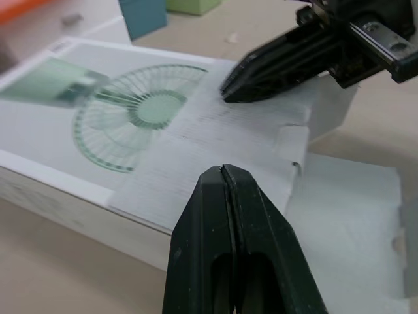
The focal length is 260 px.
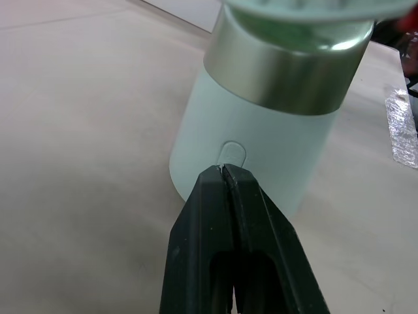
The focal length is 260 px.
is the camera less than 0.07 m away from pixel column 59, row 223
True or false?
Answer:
False.
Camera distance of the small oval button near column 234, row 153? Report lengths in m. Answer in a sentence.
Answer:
Measured from the camera, the small oval button near column 234, row 153 is 0.103 m away.
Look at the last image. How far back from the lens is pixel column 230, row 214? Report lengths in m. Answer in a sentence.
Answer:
Measured from the camera, pixel column 230, row 214 is 0.066 m away.
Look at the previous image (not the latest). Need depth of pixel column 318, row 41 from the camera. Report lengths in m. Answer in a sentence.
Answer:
The image puts pixel column 318, row 41 at a depth of 0.140 m.
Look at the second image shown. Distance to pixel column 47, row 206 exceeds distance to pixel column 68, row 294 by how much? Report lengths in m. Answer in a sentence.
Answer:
Relative to the camera, pixel column 47, row 206 is deeper than pixel column 68, row 294 by 0.023 m.
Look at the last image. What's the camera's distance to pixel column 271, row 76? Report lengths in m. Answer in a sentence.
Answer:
Measured from the camera, pixel column 271, row 76 is 0.092 m away.
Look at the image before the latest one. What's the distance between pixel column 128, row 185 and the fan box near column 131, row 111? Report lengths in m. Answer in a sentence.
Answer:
Going straight from pixel column 128, row 185 to the fan box near column 131, row 111 covers 0.060 m.
